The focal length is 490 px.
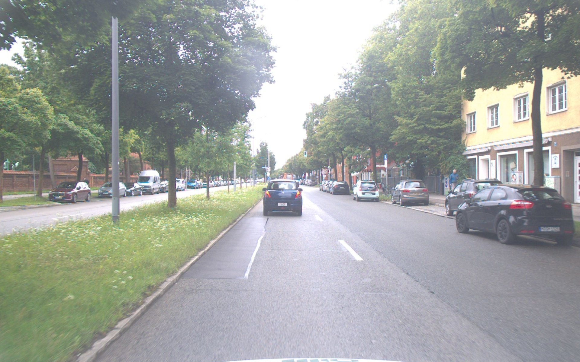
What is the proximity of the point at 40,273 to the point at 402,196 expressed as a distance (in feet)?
84.7

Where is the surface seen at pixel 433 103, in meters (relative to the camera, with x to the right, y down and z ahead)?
(10.86, -5.58, 38.35)

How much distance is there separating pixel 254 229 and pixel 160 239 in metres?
6.09

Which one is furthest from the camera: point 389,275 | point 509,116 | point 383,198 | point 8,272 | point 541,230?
point 383,198

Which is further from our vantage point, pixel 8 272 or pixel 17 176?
pixel 17 176

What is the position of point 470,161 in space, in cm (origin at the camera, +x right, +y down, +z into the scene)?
(1275, -117, 3540)

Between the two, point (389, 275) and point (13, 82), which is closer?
point (389, 275)

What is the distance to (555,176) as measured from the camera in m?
24.6

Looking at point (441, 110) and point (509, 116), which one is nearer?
point (509, 116)

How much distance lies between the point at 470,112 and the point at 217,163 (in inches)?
768

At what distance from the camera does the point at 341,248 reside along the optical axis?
10895 millimetres

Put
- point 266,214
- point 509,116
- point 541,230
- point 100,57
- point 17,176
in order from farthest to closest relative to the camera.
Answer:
point 17,176, point 509,116, point 266,214, point 100,57, point 541,230

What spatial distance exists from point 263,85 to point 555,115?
51.6 feet

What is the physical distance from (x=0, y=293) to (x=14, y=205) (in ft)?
91.9

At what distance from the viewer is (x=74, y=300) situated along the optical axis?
4.77 m

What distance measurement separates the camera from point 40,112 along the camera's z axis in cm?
3061

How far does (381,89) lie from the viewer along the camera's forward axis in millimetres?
47720

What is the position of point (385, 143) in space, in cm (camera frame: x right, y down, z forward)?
(831, -303, 4476)

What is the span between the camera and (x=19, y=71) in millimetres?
36947

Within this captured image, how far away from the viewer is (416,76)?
130 ft

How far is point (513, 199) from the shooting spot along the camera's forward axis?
1213cm

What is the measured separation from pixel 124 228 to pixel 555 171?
73.4 ft

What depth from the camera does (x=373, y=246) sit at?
1105 cm
